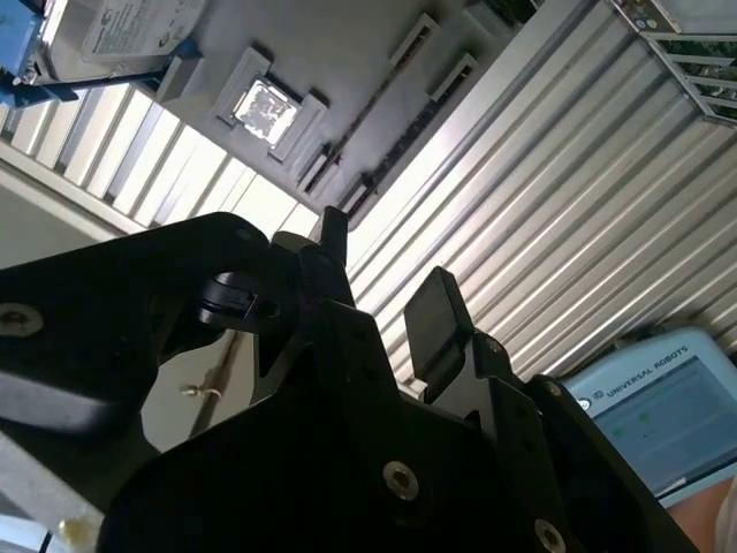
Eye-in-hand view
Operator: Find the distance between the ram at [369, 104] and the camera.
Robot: Roughly 319 millimeters.
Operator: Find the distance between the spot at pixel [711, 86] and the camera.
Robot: Roughly 284 millimeters.
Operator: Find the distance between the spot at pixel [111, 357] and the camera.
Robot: Roughly 67 millimeters.
